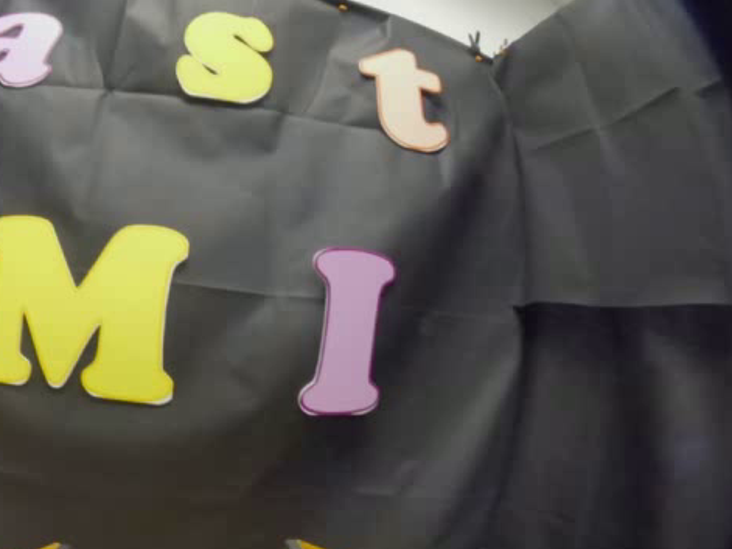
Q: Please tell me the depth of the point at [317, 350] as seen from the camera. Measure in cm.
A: 77.4 centimeters
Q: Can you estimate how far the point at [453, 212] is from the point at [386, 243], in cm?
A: 19.0 centimeters
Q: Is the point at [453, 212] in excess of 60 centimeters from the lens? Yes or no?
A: yes
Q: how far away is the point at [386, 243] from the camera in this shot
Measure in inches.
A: 34.4 inches
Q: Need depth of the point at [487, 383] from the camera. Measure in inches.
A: 37.2 inches
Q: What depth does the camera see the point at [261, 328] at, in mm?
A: 739 millimeters
